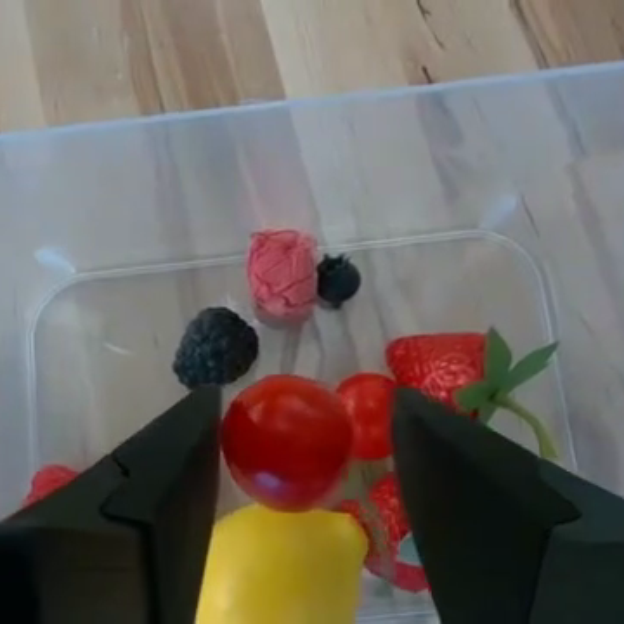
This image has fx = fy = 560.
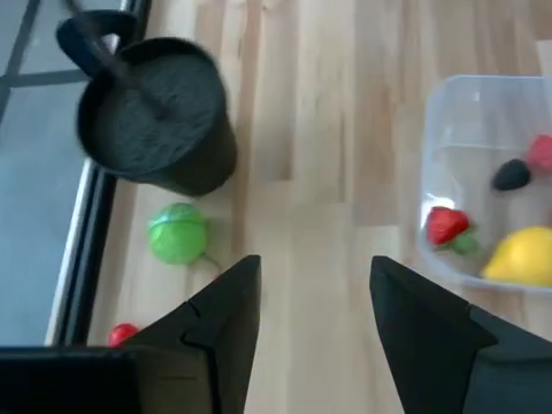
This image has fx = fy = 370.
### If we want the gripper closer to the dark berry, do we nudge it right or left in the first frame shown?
Left.

